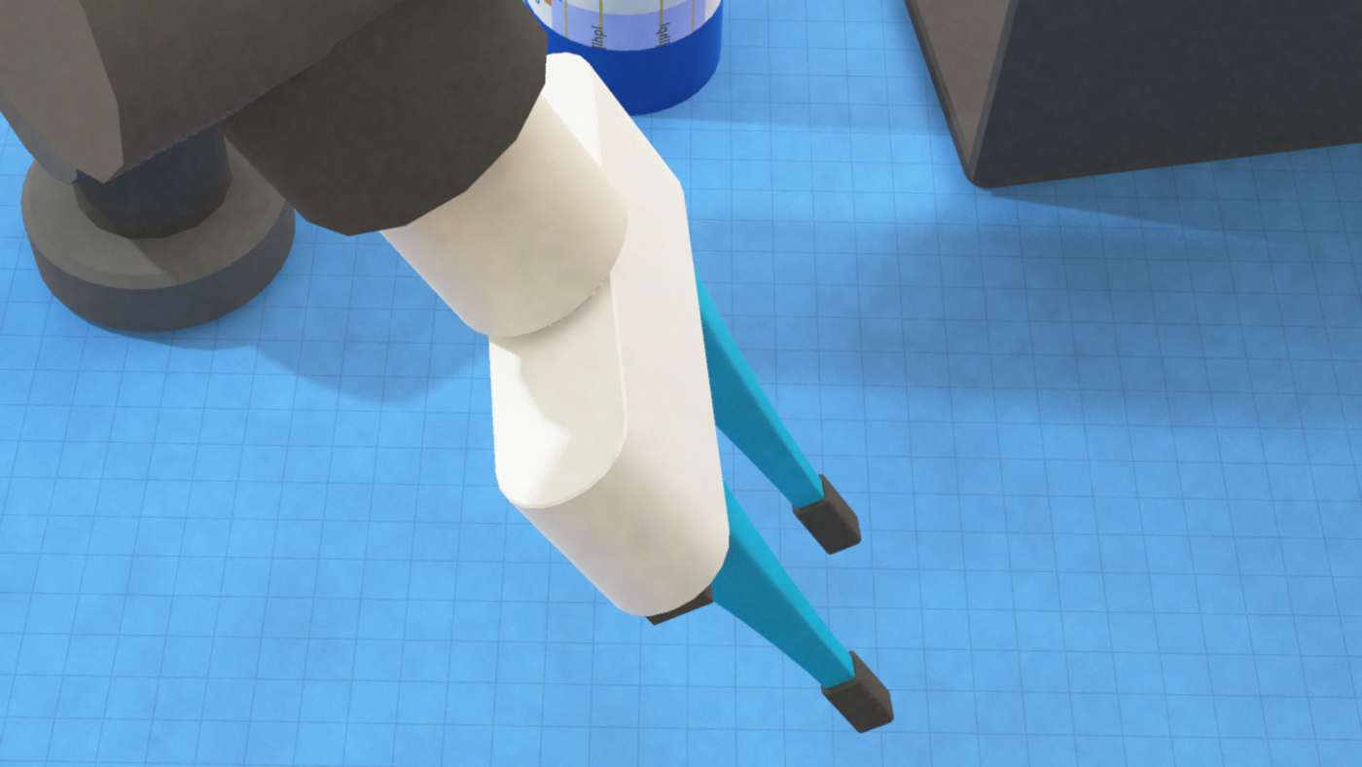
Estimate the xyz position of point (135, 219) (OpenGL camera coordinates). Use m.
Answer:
(-0.216, 0.065, -0.910)

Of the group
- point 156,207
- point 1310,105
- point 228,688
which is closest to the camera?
point 228,688

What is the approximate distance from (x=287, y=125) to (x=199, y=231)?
0.505 meters

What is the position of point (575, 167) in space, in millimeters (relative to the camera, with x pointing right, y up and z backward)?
(-22, 45, -481)

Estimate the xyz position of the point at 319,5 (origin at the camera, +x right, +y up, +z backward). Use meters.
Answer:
(-0.064, 0.066, -0.404)

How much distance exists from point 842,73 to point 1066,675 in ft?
1.042

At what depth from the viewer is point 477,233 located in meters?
0.469

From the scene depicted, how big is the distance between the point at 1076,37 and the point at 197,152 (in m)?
0.348

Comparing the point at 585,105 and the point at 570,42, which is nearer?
the point at 585,105

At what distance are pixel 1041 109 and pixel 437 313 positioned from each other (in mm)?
262

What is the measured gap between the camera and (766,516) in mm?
887

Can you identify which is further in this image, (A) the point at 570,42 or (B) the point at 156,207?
(A) the point at 570,42

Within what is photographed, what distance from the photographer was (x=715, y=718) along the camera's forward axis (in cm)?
83.2

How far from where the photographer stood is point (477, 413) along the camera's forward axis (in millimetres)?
914

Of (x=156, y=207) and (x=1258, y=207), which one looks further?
(x=1258, y=207)

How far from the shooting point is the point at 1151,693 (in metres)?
0.843

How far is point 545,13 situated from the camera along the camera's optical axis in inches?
38.83

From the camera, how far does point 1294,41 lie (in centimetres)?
93.8

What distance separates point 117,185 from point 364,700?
226 millimetres

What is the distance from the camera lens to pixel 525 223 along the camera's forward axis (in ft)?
1.548

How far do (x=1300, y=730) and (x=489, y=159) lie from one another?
49.6 centimetres

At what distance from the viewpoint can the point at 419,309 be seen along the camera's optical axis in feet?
3.102

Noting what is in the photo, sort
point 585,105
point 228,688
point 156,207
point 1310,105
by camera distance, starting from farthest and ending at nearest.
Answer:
point 1310,105 > point 156,207 > point 228,688 > point 585,105
